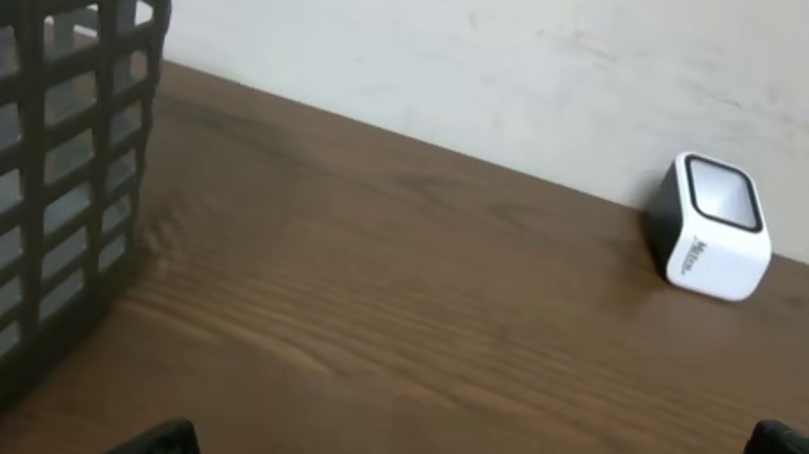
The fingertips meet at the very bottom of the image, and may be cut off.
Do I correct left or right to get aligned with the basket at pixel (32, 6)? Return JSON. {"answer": "left"}
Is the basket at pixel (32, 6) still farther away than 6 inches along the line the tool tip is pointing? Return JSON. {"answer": false}
